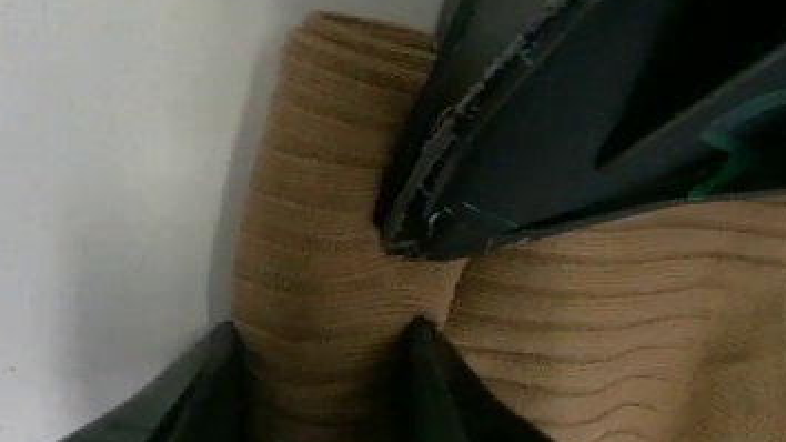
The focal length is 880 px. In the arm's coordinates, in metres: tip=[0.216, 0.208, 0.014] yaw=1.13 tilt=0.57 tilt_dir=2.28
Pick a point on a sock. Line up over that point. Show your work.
Sock: at (320, 416)
Spot straight below the gripper: (324, 341)
Offset right in the picture ≈ -0.004 m
Offset up in the picture ≈ -0.006 m
Picture right, in the arm's axes = (cos(yaw), sin(yaw)) = (cos(1.13), sin(1.13)) = (0.427, 0.904)
Picture up, in the arm's axes = (-sin(yaw), cos(yaw)) = (-0.904, 0.427)
Move = offset right * picture right + offset up * picture up = -0.004 * (0.427, 0.904) + (-0.006) * (-0.904, 0.427) = (0.004, -0.006) m
Target = tip + move = (0.216, 0.208) + (0.004, -0.006) = (0.220, 0.202) m
Distance to move = sqrt(0.004^2 + (-0.006)^2) = 0.007 m
Lined up already (within 0.02 m)? 0.007 < 0.02, so yes
